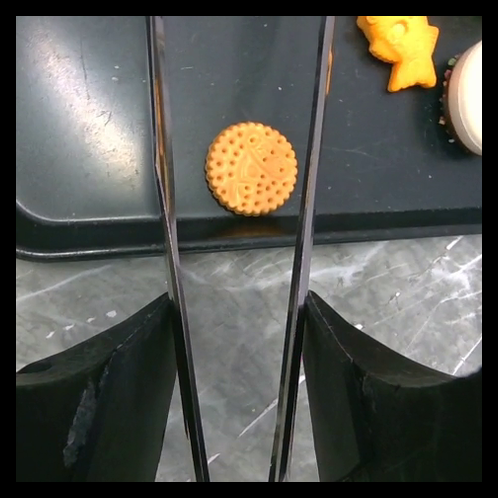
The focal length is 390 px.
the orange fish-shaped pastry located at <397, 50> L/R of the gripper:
right
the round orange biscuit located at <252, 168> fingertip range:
7.6 cm
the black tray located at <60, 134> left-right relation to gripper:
left
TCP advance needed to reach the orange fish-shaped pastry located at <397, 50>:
14.3 cm
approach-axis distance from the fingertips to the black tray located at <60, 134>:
7.4 cm
